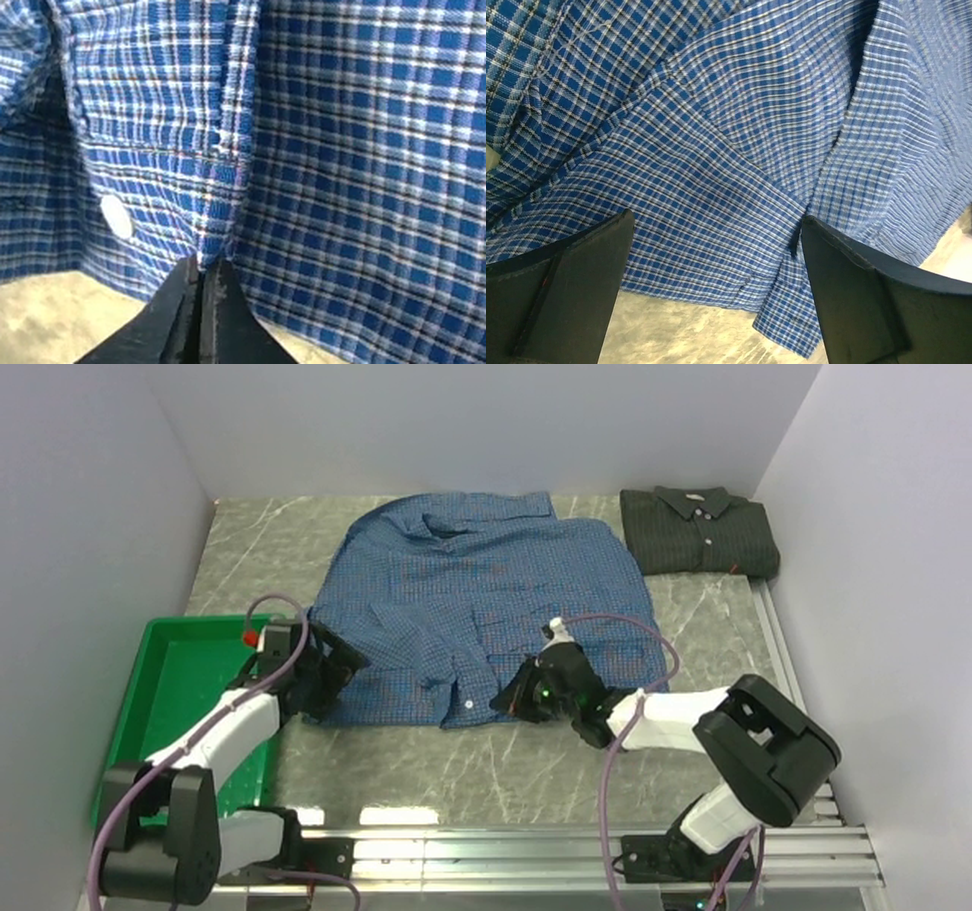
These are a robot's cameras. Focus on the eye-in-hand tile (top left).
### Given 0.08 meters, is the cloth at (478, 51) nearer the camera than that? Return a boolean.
false

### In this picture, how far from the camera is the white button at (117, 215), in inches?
6.9

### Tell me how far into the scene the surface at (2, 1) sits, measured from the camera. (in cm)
18.4

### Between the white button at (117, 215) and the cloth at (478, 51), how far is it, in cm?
10.0

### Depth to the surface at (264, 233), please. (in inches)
6.8

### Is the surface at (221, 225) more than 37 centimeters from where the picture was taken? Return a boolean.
false

